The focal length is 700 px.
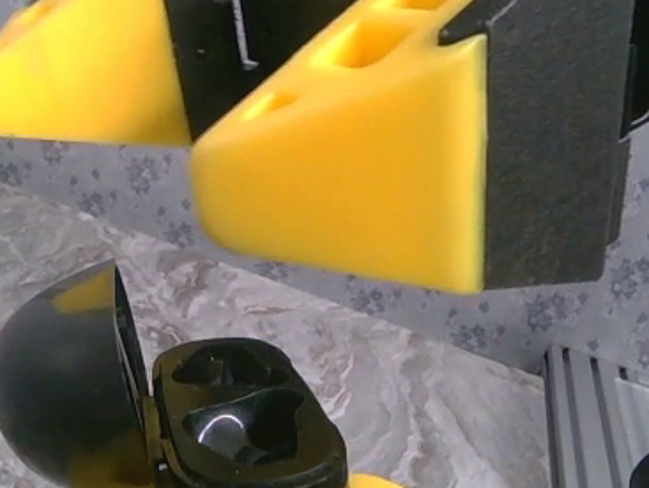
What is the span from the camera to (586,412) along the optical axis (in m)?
0.674

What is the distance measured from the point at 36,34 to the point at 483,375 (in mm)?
596

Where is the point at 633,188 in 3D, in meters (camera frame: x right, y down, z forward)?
(0.289, -0.052, 0.693)

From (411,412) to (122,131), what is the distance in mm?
478

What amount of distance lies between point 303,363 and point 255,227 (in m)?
0.546

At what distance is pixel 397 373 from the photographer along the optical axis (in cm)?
64.6

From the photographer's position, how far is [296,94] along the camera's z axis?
0.085 m

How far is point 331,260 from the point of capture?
0.089 m

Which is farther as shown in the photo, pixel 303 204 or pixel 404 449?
pixel 404 449

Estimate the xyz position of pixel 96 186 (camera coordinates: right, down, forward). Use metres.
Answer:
(-0.278, -0.070, 0.820)

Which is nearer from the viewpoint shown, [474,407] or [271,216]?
[271,216]

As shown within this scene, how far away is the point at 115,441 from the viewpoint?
7.2cm

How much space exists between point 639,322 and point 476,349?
0.531 feet

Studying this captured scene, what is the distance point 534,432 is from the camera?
630 mm

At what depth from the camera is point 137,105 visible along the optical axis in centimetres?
17.7

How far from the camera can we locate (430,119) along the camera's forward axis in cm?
8.3

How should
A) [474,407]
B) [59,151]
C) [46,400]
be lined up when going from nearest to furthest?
[46,400] < [474,407] < [59,151]
